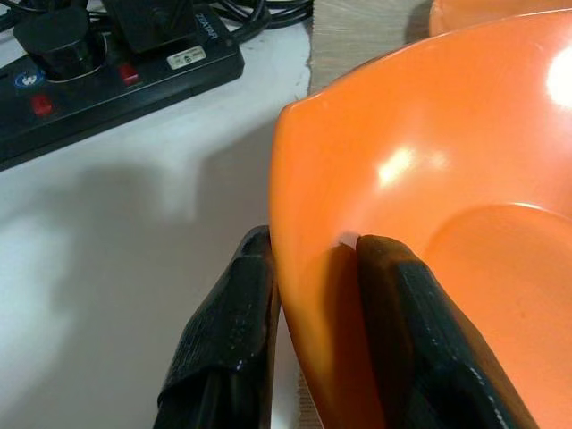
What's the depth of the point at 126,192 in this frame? Approximately 193 millimetres
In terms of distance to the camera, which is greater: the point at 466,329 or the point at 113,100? The point at 113,100
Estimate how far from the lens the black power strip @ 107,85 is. Approximately 218 millimetres
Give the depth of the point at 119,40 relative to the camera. Approximately 231 millimetres
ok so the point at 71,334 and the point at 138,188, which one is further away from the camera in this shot The point at 138,188
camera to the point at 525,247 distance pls Approximately 129 millimetres
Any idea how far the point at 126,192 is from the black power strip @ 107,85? Approximately 75 millimetres
